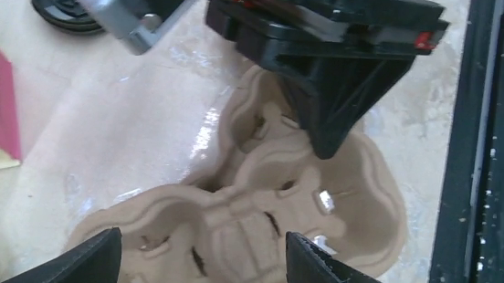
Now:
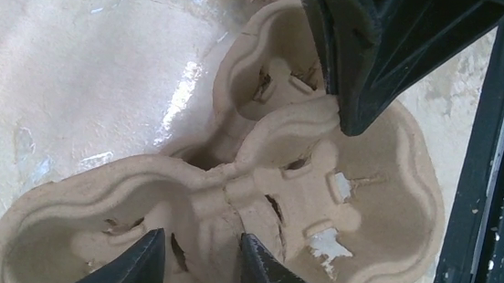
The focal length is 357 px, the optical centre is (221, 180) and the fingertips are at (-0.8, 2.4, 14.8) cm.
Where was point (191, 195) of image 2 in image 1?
[203, 212]
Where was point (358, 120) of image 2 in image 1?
[326, 146]
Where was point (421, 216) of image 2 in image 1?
[387, 218]
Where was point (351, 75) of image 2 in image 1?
[307, 115]
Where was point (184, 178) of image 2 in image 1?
[197, 198]
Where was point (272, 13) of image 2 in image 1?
[259, 70]
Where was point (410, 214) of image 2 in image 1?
[379, 217]
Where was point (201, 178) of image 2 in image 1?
[209, 198]
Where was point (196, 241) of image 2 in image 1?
[210, 247]
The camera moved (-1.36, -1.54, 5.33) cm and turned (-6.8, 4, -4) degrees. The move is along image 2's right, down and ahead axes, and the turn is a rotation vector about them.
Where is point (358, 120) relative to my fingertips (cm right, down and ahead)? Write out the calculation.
Same point in image 1: (326, 146)
Lens distortion: small
Without the rotation = (326, 146) rotated by (6.8, -4, 4) degrees = (305, 110)
Parallax in x = 305 - 358 = -53 px
Pixels from centre = 305 - 221 = 84 px
Depth = (focal length × move right - pixels from centre × move ahead) / parallax = (357 × (-1.36) - 84 × 5.33) / (-53) = (-485.52 - 447.72) / (-53) = -933.24 / (-53) = 17.6 cm
Right of the camera = (x - centre x) × depth / focal length = (358 - 221) × 17.6 / 357 = 6.8 cm
Down from the camera = (y - centre y) × depth / focal length = (120 - 180) × 17.6 / 357 = -3.0 cm
Offset = (right, down, depth) - fingertips = (6.8, -3.0, 17.6) - (-0.8, 2.4, 14.8) = (7.6, -5.4, 2.8) cm
Between the fingers? no
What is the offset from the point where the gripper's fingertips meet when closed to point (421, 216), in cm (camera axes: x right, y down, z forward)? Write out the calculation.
Same point in image 1: (387, 218)
Lens distortion: small
Without the rotation = (387, 218) rotated by (6.8, -4, 4) degrees = (355, 185)
Parallax in x = 355 - 421 = -66 px
Pixels from centre = 355 - 221 = 134 px
Depth = (focal length × move right - pixels from centre × move ahead) / parallax = (357 × (-1.36) - 134 × 5.33) / (-66) = (-485.52 - 714.22) / (-66) = -1199.74 / (-66) = 18.2 cm
Right of the camera = (x - centre x) × depth / focal length = (421 - 221) × 18.2 / 357 = 10.2 cm
Down from the camera = (y - centre y) × depth / focal length = (216 - 180) × 18.2 / 357 = 1.8 cm
Offset = (right, down, depth) - fingertips = (10.2, 1.8, 18.2) - (-0.8, 2.4, 14.8) = (11.0, -0.6, 3.4) cm
Between the fingers? no
